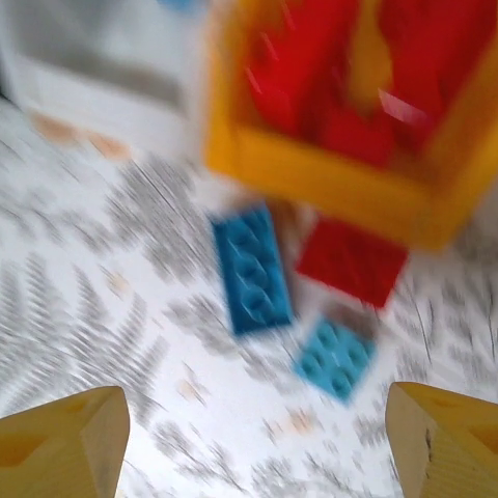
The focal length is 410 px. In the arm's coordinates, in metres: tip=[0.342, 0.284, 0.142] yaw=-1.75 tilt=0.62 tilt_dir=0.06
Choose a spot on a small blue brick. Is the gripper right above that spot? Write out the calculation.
Small blue brick: pixel (334, 358)
Going straight down, the gripper lands at: (294, 352)
Error right in the picture ≈ 0.021 m
Error up in the picture ≈ -0.001 m
Picture right, in the arm's axes = (cos(yaw), sin(yaw)) = (cos(-1.75), sin(-1.75)) = (-0.178, -0.984)
Picture up, in the arm's axes = (-sin(yaw), cos(yaw)) = (0.984, -0.178)
Move = error right × picture right + error up × picture up = 0.021 × (-0.178, -0.984) + (-0.001) × (0.984, -0.178) = (-0.005, -0.020) m
Goal = tip + move = (0.342, 0.284) + (-0.005, -0.020) = (0.337, 0.264) m
Length of the move = √((-0.005)² + (-0.020)²) = 0.021 m
Lined up (within 0.02 m)? 0.021 ≥ 0.02, so no
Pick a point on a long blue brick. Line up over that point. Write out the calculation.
Long blue brick: pixel (251, 272)
Going straight down, the gripper lands at: (294, 352)
Error right in the picture ≈ -0.018 m
Error up in the picture ≈ 0.042 m
Picture right, in the arm's axes = (cos(yaw), sin(yaw)) = (cos(-1.75), sin(-1.75)) = (-0.178, -0.984)
Picture up, in the arm's axes = (-sin(yaw), cos(yaw)) = (0.984, -0.178)
Move = error right × picture right + error up × picture up = -0.018 × (-0.178, -0.984) + 0.042 × (0.984, -0.178) = (0.045, 0.010) m
Goal = tip + move = (0.342, 0.284) + (0.045, 0.010) = (0.387, 0.294) m
Length of the move = √(0.045² + 0.010²) = 0.046 m
Lined up before moving (within 0.02 m)? 0.046 ≥ 0.02, so no
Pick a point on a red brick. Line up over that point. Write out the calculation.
Red brick: pixel (353, 263)
Going straight down, the gripper lands at: (294, 352)
Error right in the picture ≈ 0.032 m
Error up in the picture ≈ 0.044 m
Picture right, in the arm's axes = (cos(yaw), sin(yaw)) = (cos(-1.75), sin(-1.75)) = (-0.178, -0.984)
Picture up, in the arm's axes = (-sin(yaw), cos(yaw)) = (0.984, -0.178)
Move = error right × picture right + error up × picture up = 0.032 × (-0.178, -0.984) + 0.044 × (0.984, -0.178) = (0.038, -0.039) m
Goal = tip + move = (0.342, 0.284) + (0.038, -0.039) = (0.380, 0.245) m
Length of the move = √(0.038² + (-0.039)²) = 0.054 m
Lined up before moving (within 0.02 m)? 0.054 ≥ 0.02, so no
